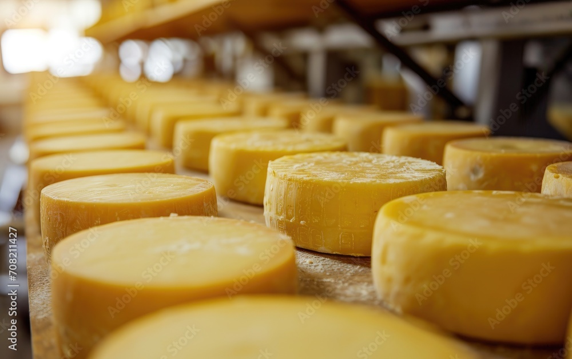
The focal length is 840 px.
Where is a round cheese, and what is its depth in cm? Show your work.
Pixel: (340, 196)
Edge pixels: (264, 212), (444, 172)
Size in pixels = √((444 − 264)² + (212 − 172)²) = 184 px
True size ≈ 25.0 cm
Distance from the camera = focal length × true size ÷ size in pixels = 840 × 25.0 ÷ 184 = 114.1 cm
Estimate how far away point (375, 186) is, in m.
1.108
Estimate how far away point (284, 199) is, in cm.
114.8
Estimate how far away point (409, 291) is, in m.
0.998
